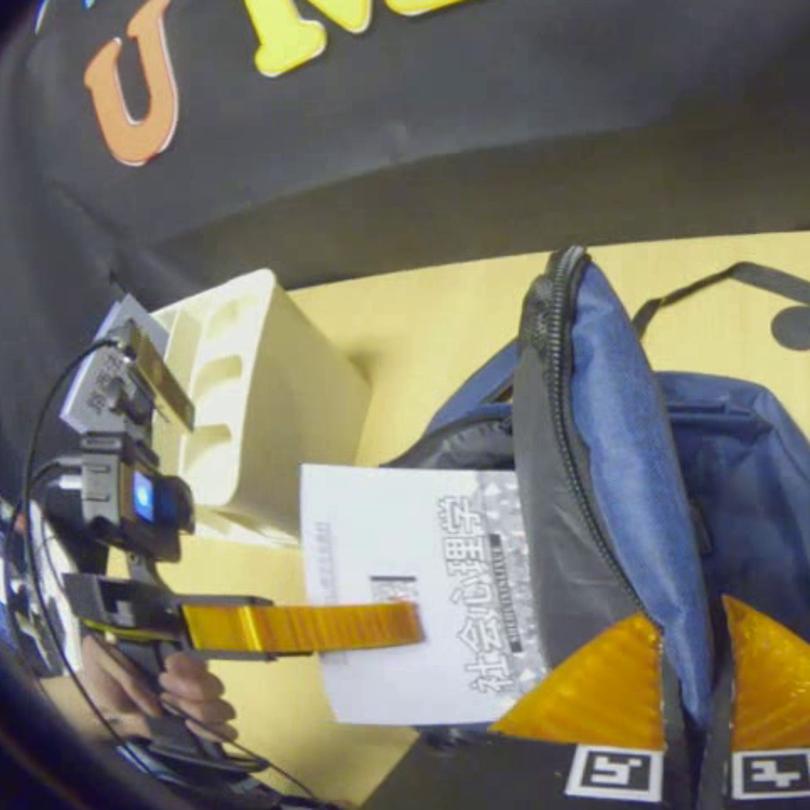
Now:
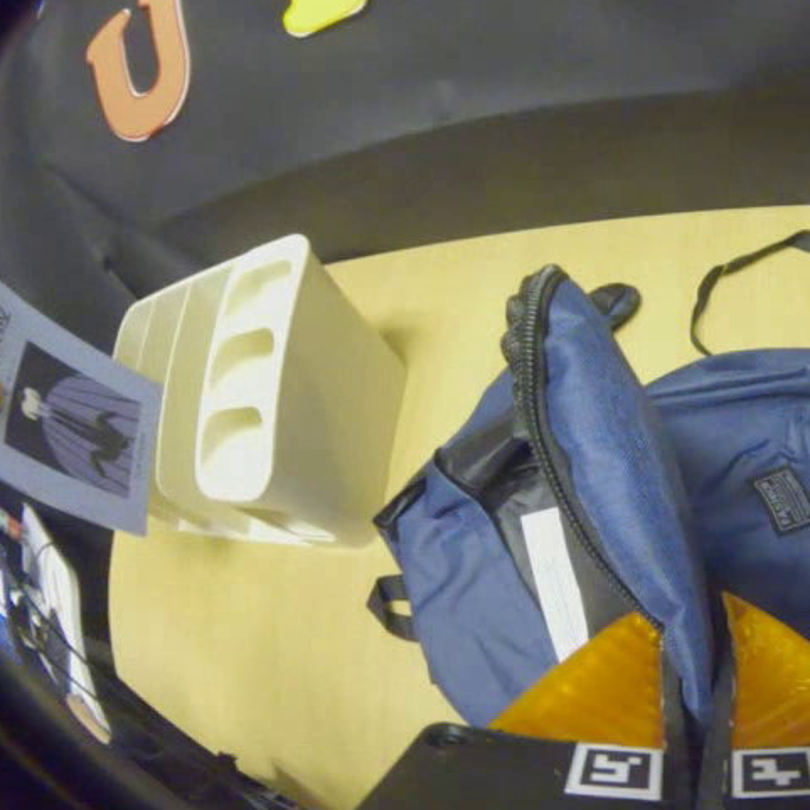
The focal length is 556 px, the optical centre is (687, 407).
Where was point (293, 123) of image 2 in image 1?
[271, 157]
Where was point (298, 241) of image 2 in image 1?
[266, 275]
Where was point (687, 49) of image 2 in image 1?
[614, 87]
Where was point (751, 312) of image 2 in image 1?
[683, 343]
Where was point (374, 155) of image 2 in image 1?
[342, 189]
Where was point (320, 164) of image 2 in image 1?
[296, 195]
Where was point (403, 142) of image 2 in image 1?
[366, 177]
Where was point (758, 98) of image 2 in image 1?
[688, 132]
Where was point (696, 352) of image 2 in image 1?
hidden
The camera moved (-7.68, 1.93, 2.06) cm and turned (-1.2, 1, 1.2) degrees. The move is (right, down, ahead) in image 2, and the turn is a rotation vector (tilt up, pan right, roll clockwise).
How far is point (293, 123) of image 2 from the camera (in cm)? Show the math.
Match in image 1: (271, 157)
Lens distortion: too large to triangulate
Estimated depth ≈ 42.4 cm
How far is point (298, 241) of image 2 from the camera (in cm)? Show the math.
Match in image 1: (266, 275)
Lens distortion: too large to triangulate
Estimated depth ≈ 36.1 cm
